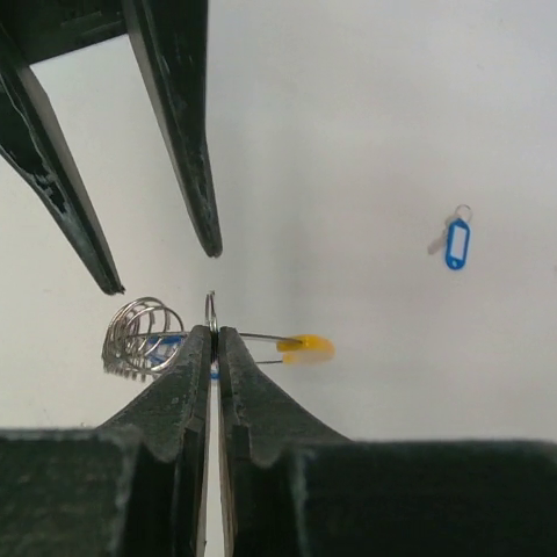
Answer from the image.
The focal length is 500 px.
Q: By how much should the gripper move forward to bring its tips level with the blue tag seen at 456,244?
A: 9.2 in.
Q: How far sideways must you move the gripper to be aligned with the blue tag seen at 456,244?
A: Right by 8.8 in.
